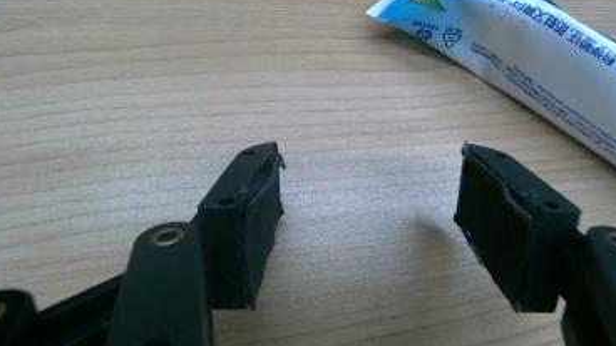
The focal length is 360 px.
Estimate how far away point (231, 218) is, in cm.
6.6
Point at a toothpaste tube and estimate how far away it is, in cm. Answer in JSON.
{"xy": [464, 4], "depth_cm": 12.7}
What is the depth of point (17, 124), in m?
0.113
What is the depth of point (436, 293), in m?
0.102
